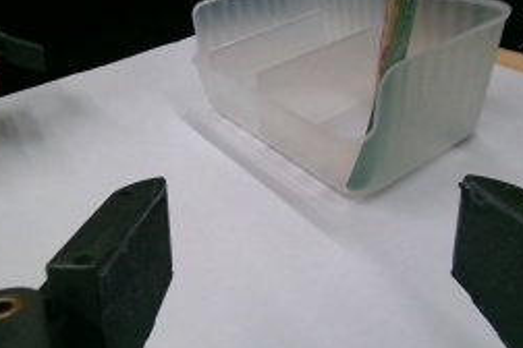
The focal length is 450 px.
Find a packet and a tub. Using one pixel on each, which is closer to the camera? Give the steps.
Packet: at (391, 40), depth ≈ 24.0 cm
Tub: at (447, 71), depth ≈ 26.6 cm
Depths: 24.0 < 26.6
Answer: packet
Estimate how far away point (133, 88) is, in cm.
49.1
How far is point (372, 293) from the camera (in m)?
0.234
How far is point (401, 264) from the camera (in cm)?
24.6
